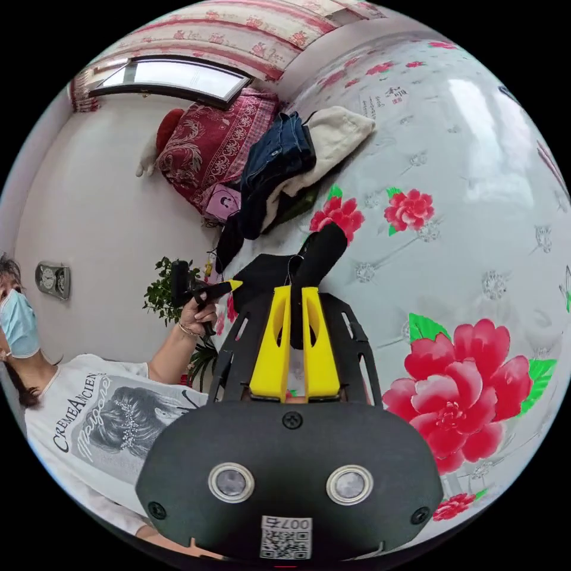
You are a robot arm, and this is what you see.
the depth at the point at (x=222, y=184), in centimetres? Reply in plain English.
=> From where the picture was taken, the point at (x=222, y=184) is about 93.0cm away.
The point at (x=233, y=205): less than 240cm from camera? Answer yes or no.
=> yes
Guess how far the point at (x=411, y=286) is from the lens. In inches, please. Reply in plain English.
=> Along the camera's viewing axis, the point at (x=411, y=286) is 7.8in out.
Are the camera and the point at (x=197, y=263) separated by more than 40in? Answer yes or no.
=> yes
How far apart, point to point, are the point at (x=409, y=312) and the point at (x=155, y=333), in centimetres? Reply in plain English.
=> The point at (x=409, y=312) and the point at (x=155, y=333) are 149.7cm apart.
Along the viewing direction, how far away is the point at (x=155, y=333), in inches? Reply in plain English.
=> The estimated depth of the point at (x=155, y=333) from the camera is 41.3in.
